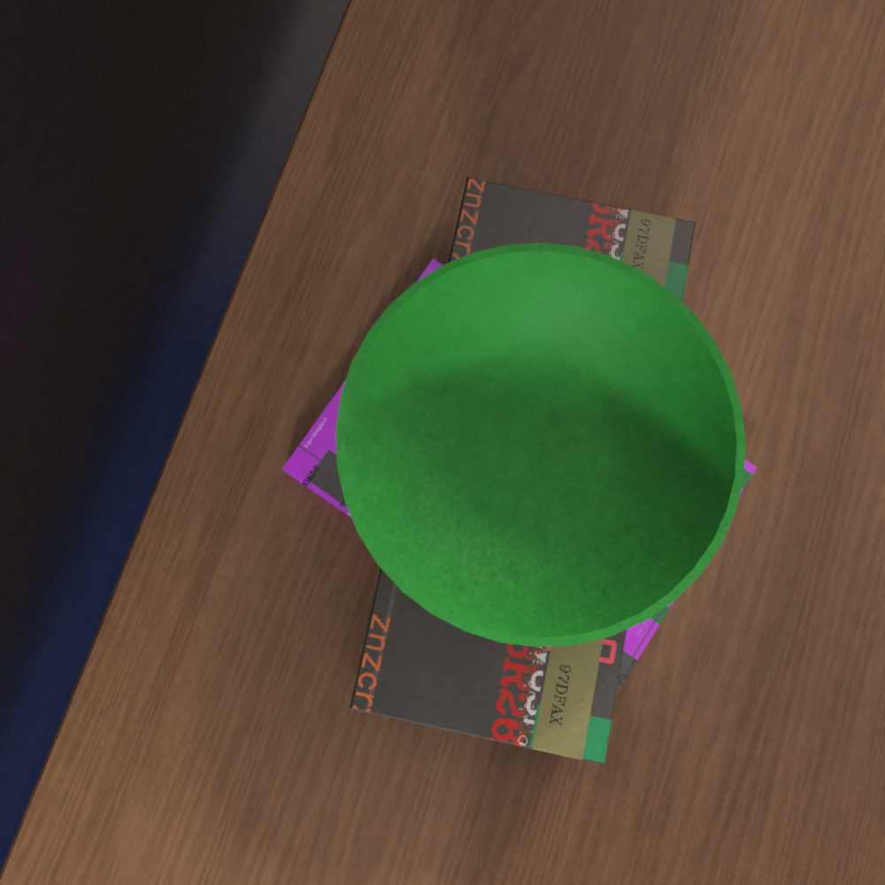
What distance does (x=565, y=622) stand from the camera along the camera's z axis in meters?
0.270

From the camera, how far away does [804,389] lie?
37.5cm

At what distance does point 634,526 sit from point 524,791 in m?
0.135

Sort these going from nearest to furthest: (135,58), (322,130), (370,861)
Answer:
(135,58), (370,861), (322,130)

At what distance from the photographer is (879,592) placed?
0.359 m

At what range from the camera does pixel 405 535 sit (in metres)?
0.283

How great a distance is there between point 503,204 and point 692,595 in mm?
189

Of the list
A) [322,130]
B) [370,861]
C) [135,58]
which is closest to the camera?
[135,58]

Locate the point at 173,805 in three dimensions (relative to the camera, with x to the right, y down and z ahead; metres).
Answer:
(-0.115, 0.155, 0.344)

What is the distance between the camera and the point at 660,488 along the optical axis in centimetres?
29.4

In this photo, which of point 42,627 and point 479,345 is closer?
point 479,345

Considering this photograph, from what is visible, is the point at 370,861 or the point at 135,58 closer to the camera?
the point at 135,58

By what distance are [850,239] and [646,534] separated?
0.670 feet

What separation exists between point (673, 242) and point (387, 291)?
13.3 cm

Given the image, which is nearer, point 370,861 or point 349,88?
point 370,861

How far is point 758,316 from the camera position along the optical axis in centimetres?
38.0

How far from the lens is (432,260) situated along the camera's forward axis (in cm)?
37.5

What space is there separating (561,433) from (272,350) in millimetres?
149

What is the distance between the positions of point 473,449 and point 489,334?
0.144ft

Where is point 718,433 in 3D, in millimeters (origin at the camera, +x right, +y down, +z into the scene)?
(96, -3, 279)

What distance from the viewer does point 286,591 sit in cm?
35.9

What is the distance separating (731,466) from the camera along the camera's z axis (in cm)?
27.2

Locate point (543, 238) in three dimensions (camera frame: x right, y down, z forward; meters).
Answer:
(0.041, -0.082, 0.324)
